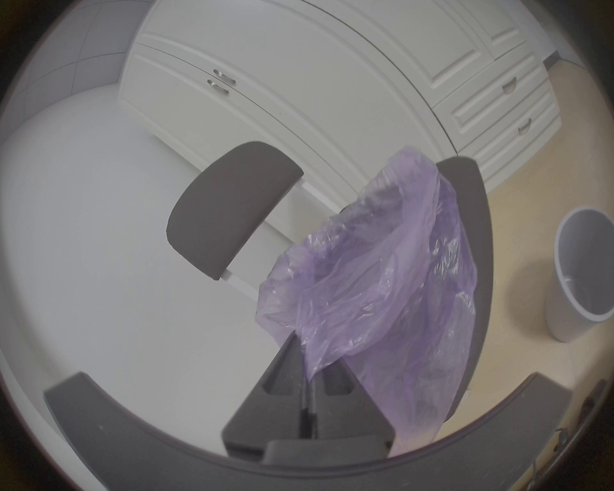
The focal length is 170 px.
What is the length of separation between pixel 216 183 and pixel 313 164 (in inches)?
14.10

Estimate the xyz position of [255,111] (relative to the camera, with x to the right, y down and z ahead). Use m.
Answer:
(-0.179, -0.478, 0.471)

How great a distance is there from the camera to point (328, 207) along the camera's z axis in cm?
50.1

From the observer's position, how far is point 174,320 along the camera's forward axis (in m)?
0.50

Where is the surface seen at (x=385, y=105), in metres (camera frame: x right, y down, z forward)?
(0.248, -0.445, 0.394)

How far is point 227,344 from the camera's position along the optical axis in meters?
0.58

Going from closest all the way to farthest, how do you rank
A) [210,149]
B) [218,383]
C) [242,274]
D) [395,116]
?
[395,116], [218,383], [210,149], [242,274]

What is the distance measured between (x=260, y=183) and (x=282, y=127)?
27.4cm

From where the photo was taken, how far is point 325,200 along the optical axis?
497mm

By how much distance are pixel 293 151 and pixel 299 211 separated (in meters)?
0.26

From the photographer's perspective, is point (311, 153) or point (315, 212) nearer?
point (311, 153)

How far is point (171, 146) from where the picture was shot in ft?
1.92

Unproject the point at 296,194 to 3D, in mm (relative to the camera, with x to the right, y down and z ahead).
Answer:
(-42, -217, 673)

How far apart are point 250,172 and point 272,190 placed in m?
0.07

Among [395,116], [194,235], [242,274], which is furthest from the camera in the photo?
[242,274]

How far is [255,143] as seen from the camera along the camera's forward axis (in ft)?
1.38

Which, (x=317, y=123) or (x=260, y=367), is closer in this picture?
(x=317, y=123)

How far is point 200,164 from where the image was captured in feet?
2.09

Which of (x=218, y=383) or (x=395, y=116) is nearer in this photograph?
(x=395, y=116)

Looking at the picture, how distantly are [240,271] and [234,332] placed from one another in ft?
0.98

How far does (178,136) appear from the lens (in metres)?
0.55

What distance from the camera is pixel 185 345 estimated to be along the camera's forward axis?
1.587 feet

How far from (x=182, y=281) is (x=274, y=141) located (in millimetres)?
670
